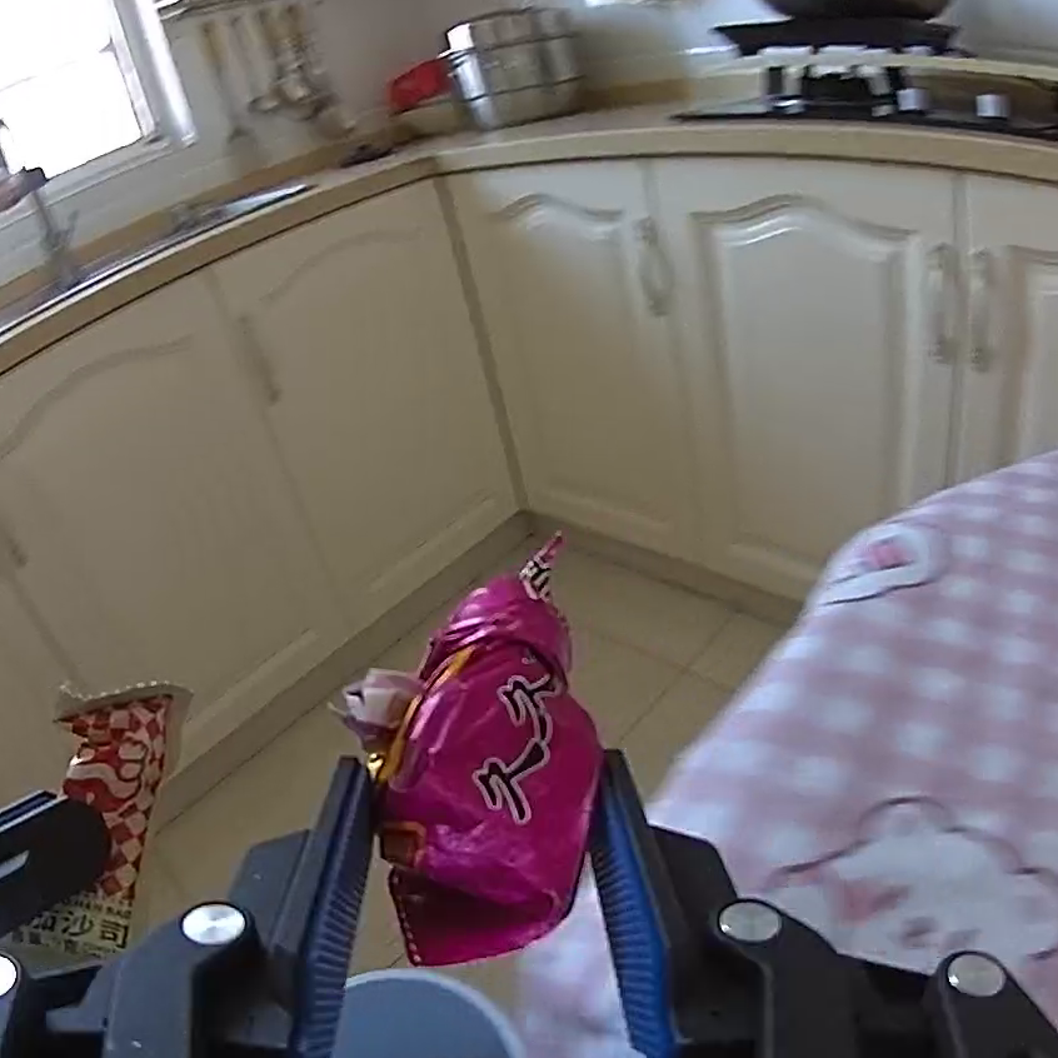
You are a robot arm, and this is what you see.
In terms of the image's left and right, which way does the pink snack bag @ (483, 749) go to reach the pink checked cloth @ (998, 738)? Answer in JSON. -> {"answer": "right"}
i need to know: does the pink snack bag @ (483, 749) go farther from the camera or closer to the camera when it's moved to the pink checked cloth @ (998, 738)? Answer in JSON. -> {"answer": "farther"}
Is the pink snack bag @ (483, 749) narrow enough to go between the gripper's fingers at their full opening of 60 mm? Answer in JSON. -> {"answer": true}
